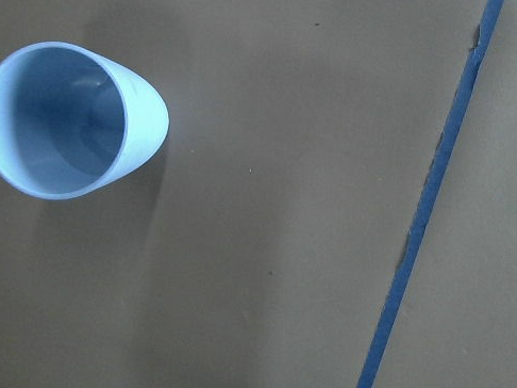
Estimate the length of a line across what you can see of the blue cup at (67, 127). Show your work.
Physical span ≈ 7.9 cm
Edge pixels: (33, 196), (103, 56)
Apparent span = √((103 - 33)² + (196 - 56)²) = 157 px
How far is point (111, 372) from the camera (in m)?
0.357
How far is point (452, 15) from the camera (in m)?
0.332
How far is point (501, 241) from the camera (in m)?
0.334
